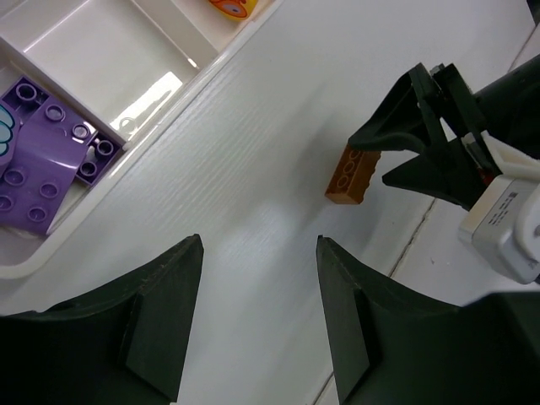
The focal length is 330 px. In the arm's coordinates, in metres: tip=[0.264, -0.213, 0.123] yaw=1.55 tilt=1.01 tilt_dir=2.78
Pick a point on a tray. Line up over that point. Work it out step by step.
Tray: at (126, 51)
Going straight down, the gripper lands at: (190, 235)
Error right in the picture: about -0.050 m
Error up in the picture: about 0.128 m
Picture right, in the arm's axes = (cos(yaw), sin(yaw)) = (cos(1.55), sin(1.55)) = (0.021, 1.000)
Picture up, in the arm's axes = (-sin(yaw), cos(yaw)) = (-1.000, 0.021)
Move = error right * picture right + error up * picture up = -0.050 * (0.021, 1.000) + 0.128 * (-1.000, 0.021) = (-0.129, -0.047) m
Target = tip + move = (0.264, -0.213) + (-0.129, -0.047) = (0.135, -0.260) m
Length of the move = sqrt((-0.129)^2 + (-0.047)^2) = 0.137 m
Lined up before moving (within 0.02 m)? 0.137 >= 0.02, so no
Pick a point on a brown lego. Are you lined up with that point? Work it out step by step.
Brown lego: at (354, 173)
Going straight down, the gripper lands at: (190, 235)
Error right in the picture: about 0.145 m
Error up in the picture: about 0.054 m
Picture right, in the arm's axes = (cos(yaw), sin(yaw)) = (cos(1.55), sin(1.55)) = (0.021, 1.000)
Picture up, in the arm's axes = (-sin(yaw), cos(yaw)) = (-1.000, 0.021)
Move = error right * picture right + error up * picture up = 0.145 * (0.021, 1.000) + 0.054 * (-1.000, 0.021) = (-0.051, 0.146) m
Target = tip + move = (0.264, -0.213) + (-0.051, 0.146) = (0.213, -0.067) m
Length of the move = sqrt((-0.051)^2 + 0.146^2) = 0.155 m
Lined up (within 0.02 m)? 0.155 >= 0.02, so no
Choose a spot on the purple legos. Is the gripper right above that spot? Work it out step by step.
Purple legos: at (42, 160)
Going straight down, the gripper lands at: (190, 235)
Error right in the picture: about -0.091 m
Error up in the picture: about 0.042 m
Picture right, in the arm's axes = (cos(yaw), sin(yaw)) = (cos(1.55), sin(1.55)) = (0.021, 1.000)
Picture up, in the arm's axes = (-sin(yaw), cos(yaw)) = (-1.000, 0.021)
Move = error right * picture right + error up * picture up = -0.091 * (0.021, 1.000) + 0.042 * (-1.000, 0.021) = (-0.044, -0.090) m
Target = tip + move = (0.264, -0.213) + (-0.044, -0.090) = (0.220, -0.303) m
Length of the move = sqrt((-0.044)^2 + (-0.090)^2) = 0.100 m
Lined up (within 0.02 m)? 0.100 >= 0.02, so no
